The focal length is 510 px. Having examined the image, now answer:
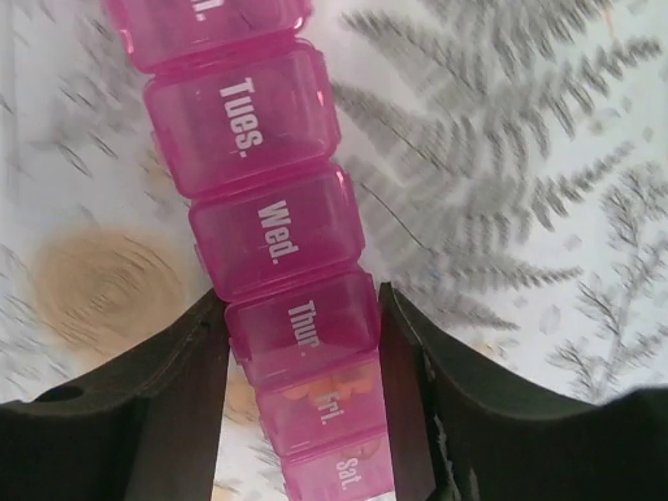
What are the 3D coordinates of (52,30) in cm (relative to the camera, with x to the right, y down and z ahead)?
(-6.6, -5.2, 11.5)

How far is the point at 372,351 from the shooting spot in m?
0.140

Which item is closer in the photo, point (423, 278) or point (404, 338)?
point (404, 338)

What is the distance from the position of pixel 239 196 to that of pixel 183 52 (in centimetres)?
3.3

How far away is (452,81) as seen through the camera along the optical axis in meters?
0.139

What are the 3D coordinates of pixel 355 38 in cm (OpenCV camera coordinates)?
(0.5, -5.5, 12.9)

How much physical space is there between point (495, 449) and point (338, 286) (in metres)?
0.077

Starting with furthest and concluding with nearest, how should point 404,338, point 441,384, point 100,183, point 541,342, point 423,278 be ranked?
point 541,342
point 423,278
point 100,183
point 404,338
point 441,384

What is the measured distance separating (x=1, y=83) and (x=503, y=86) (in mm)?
130

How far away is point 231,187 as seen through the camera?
11.5 cm

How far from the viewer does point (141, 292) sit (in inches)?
5.82

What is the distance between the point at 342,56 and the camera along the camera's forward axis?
13.1 centimetres

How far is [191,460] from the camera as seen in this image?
0.315 feet

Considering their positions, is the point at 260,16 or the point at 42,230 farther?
the point at 42,230

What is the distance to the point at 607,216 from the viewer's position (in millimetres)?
168

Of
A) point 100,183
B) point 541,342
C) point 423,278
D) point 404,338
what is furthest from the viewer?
point 541,342

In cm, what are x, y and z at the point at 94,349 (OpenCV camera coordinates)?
(-7.3, 3.0, 15.3)

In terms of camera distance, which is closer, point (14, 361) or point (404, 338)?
point (404, 338)

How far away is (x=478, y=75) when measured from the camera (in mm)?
140

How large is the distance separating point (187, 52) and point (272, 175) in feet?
0.104

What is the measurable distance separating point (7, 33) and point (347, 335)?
111mm

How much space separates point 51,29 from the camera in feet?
0.377
